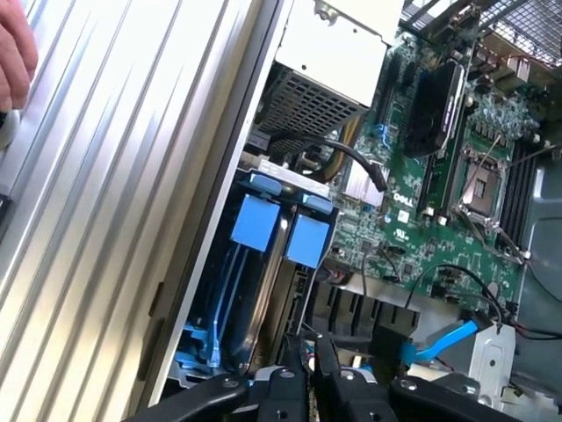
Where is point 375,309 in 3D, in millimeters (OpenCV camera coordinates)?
(77, 77, 280)

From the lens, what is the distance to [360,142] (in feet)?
1.216

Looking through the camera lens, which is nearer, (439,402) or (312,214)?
(439,402)

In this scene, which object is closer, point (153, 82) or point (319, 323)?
point (319, 323)

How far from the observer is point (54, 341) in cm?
28.9

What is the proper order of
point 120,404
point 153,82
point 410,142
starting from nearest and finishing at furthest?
point 120,404 < point 153,82 < point 410,142

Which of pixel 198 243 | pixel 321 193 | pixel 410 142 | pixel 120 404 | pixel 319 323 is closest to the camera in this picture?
pixel 198 243

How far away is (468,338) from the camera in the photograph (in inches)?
12.19

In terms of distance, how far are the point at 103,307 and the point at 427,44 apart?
45.0cm

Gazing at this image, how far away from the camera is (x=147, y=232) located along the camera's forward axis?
31.9 cm

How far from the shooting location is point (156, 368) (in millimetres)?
155

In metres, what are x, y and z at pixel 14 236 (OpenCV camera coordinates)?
(-0.221, 0.018, 0.284)

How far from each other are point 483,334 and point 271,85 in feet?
0.916

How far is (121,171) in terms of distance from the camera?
1.034 feet

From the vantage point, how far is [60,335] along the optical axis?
11.46 inches

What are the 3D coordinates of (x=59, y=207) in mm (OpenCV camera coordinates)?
(-192, -7, 297)

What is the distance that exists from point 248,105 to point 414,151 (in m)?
0.230

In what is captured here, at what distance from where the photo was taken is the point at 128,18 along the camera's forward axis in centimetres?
32.6

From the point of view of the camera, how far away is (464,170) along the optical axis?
41.6 centimetres

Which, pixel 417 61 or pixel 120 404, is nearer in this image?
pixel 120 404

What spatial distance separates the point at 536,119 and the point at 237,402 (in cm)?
54.6

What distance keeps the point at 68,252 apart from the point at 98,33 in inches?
7.95

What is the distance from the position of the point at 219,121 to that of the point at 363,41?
177mm
